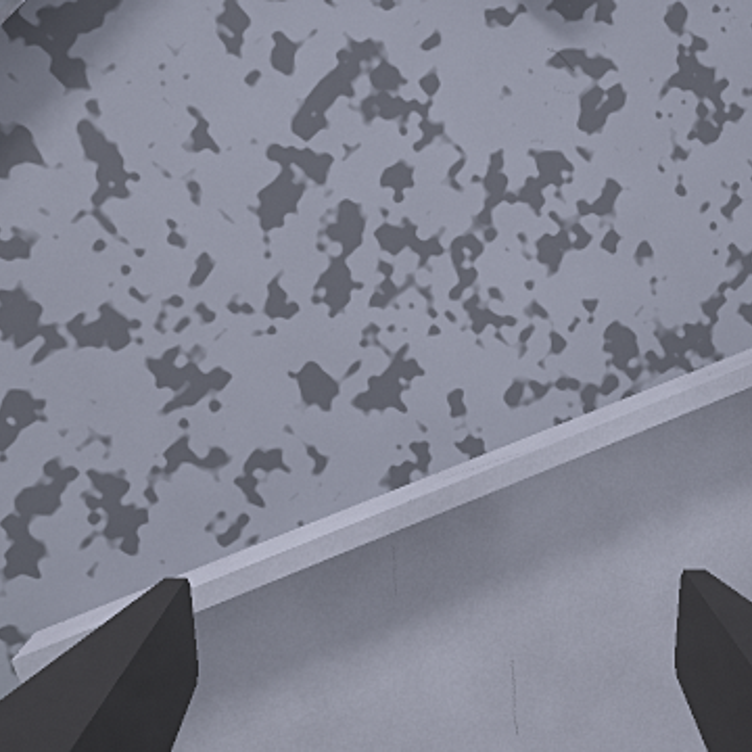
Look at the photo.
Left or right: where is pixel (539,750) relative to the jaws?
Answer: Right, judging by the image.
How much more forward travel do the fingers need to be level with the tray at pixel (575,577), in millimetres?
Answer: Roughly 58 mm.
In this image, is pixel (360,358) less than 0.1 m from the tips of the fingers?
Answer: Yes
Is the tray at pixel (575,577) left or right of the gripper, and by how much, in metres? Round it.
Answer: Just about 0.03 m right.
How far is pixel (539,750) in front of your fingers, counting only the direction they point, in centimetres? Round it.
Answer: Approx. 5 cm.
